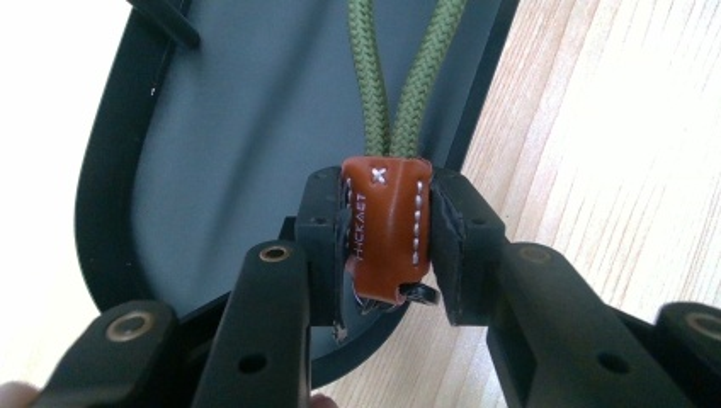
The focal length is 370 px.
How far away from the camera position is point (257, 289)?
6.6 centimetres

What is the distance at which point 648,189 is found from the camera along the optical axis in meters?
0.186

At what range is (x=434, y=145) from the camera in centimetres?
18.6

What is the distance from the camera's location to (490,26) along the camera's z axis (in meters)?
0.183

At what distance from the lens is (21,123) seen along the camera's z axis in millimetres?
185

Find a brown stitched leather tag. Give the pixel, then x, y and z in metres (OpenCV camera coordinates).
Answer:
(386,238), at (0.007, 0.009, 0.095)

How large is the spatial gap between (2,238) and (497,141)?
10.05 inches

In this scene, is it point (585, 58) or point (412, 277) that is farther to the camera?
point (585, 58)

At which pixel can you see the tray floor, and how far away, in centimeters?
[230, 128], 18.5 centimeters

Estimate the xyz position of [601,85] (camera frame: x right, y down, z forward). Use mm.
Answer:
(121, -60, 185)

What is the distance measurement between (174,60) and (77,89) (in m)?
0.052

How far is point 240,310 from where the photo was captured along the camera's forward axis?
0.198 feet

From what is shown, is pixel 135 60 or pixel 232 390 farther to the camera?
pixel 135 60

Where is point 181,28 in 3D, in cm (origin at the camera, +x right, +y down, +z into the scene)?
(-8.3, -8.1, 16.9)

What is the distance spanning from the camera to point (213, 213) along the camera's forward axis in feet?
0.611

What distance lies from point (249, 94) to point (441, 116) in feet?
0.318

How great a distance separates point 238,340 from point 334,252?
31 mm

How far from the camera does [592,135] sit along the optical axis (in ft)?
0.608
